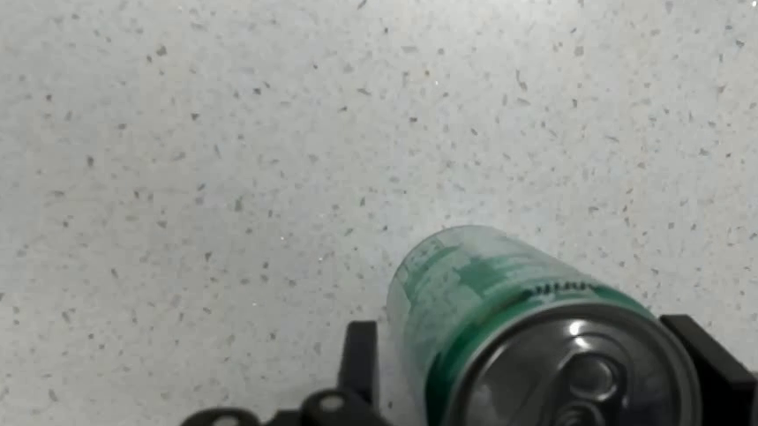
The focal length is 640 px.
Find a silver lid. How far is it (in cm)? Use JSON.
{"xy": [575, 407], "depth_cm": 13.9}
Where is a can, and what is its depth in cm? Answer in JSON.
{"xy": [552, 372], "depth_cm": 13.7}
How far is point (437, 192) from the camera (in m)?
0.221
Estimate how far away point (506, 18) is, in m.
0.211
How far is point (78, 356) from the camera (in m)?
0.218
